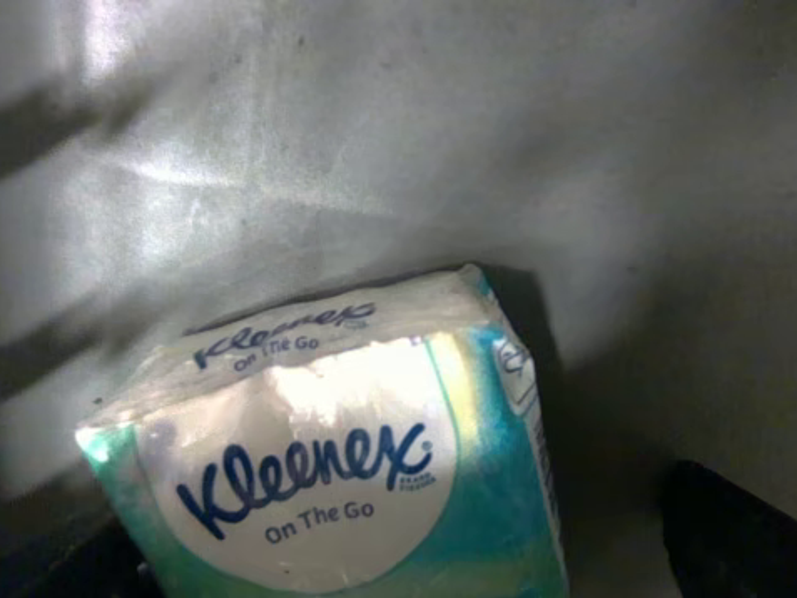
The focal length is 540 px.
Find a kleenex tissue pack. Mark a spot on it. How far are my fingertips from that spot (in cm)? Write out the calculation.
Where the fingertips would meet: at (421, 493), depth ~ 9.5 cm
Kleenex tissue pack: at (313, 448), depth ~ 6.1 cm
Ahead = object depth - fingertip depth = 6.1 - 9.5 = -3.4 cm
Right of the fingertips ~ -1.2 cm
Down from the fingertips ~ -1.7 cm
Straight-line distance = sqrt(ahead**2 + right**2 + down**2) = sqrt((-3.4)**2 + (-1.2)**2 + (-1.7)**2) = 4.0 cm
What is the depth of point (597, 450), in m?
0.091
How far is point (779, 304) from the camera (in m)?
0.083
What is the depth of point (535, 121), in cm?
7.5
